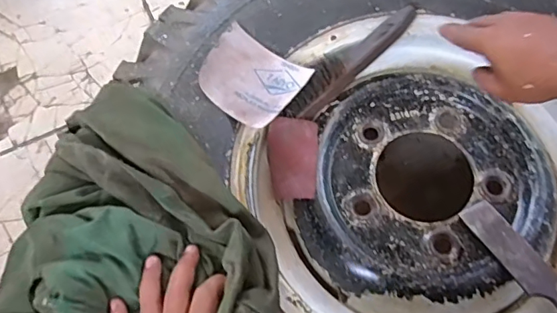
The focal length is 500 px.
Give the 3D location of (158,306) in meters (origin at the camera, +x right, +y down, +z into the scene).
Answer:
(-0.106, 0.134, 0.461)

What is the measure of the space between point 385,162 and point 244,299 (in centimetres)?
42.0

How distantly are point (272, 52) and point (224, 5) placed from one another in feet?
0.293

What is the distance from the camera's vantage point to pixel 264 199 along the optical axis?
1.939 ft

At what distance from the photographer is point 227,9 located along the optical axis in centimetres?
62.3

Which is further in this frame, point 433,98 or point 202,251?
point 433,98

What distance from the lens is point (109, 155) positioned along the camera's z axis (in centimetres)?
51.8

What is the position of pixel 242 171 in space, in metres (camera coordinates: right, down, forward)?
(-0.039, 0.016, 0.572)

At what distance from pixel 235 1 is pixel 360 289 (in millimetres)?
381

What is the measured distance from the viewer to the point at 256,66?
602mm

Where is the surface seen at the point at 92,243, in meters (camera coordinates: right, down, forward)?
(-0.169, 0.078, 0.470)

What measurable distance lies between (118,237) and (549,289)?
41.6 centimetres

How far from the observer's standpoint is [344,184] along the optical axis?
1.895 feet

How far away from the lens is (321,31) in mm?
640

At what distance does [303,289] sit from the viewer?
1.792 ft

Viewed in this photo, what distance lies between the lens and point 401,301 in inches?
20.26

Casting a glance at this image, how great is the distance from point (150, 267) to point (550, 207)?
0.428 m

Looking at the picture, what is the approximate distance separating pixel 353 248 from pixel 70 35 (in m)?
0.667

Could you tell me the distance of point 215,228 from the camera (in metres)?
0.503
